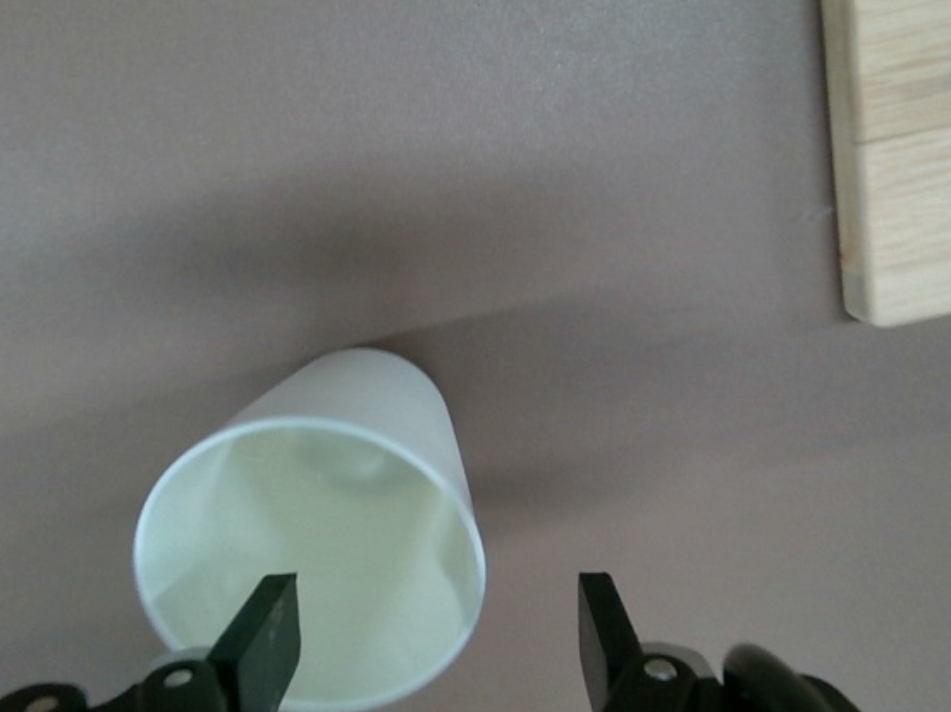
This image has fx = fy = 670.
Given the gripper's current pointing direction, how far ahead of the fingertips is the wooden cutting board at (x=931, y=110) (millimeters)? The wooden cutting board at (x=931, y=110) is 28mm ahead.
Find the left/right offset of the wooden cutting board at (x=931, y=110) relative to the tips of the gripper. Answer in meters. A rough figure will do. About 0.13m to the right.
